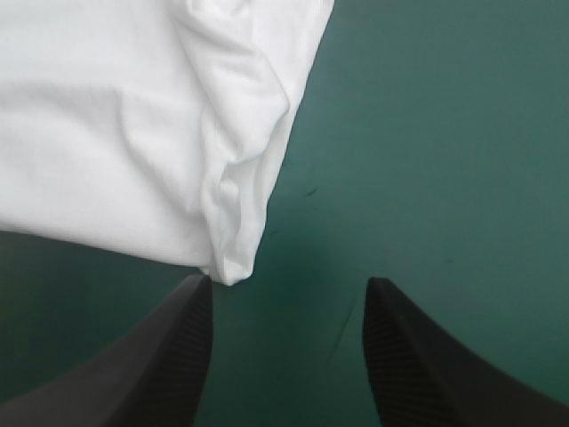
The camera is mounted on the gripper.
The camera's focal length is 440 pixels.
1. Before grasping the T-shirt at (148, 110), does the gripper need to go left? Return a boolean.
True
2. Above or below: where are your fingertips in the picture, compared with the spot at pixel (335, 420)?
Above
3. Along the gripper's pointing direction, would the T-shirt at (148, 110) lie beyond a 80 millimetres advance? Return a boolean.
True
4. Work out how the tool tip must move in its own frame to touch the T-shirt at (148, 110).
Left 77 millimetres, up 29 millimetres, forward 143 millimetres
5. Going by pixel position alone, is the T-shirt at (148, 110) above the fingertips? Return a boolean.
True
